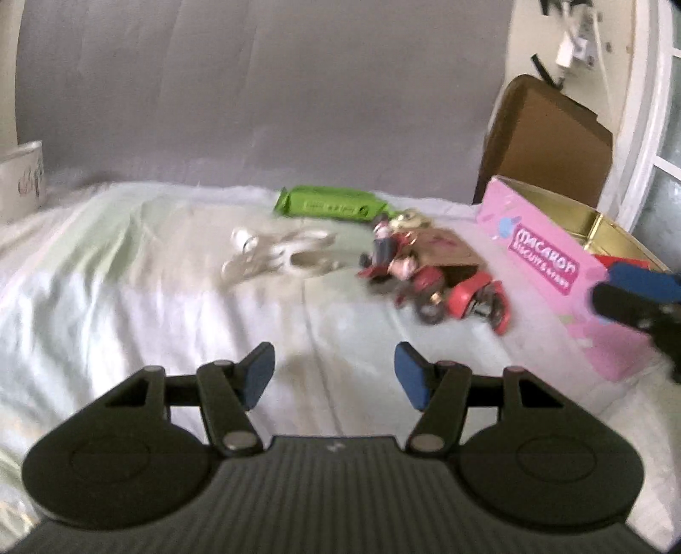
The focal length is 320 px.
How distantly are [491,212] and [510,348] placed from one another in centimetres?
23.2

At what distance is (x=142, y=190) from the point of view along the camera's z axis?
1.034ft

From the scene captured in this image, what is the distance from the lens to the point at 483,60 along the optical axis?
345 mm

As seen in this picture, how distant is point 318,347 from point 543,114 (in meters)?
0.496

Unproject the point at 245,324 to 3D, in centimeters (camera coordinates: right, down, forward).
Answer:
(-5.3, 3.0, 18.6)

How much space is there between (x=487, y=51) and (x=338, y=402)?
485 mm

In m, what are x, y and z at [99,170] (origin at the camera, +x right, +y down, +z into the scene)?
(-0.338, -0.151, 0.349)

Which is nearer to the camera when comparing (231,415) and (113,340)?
(231,415)

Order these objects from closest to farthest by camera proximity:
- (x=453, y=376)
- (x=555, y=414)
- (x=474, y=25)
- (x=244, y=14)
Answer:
1. (x=555, y=414)
2. (x=453, y=376)
3. (x=244, y=14)
4. (x=474, y=25)

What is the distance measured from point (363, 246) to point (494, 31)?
1.286 feet

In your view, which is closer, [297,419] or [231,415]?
[231,415]

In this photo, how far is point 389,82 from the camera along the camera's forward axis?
1.176ft

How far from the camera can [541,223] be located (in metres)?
0.279

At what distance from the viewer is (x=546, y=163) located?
16.84 inches

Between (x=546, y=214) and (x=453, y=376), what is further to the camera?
(x=546, y=214)

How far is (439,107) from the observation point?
38.4 centimetres

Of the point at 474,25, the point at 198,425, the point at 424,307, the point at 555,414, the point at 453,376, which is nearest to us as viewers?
the point at 555,414

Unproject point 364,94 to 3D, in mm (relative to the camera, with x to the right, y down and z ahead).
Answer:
(40, -234, 365)

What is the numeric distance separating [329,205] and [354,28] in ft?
0.798

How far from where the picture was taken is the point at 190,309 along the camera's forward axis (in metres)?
0.187

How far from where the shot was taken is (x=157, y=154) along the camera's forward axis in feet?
1.183

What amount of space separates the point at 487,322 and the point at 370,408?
0.123m

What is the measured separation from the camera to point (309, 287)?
230mm
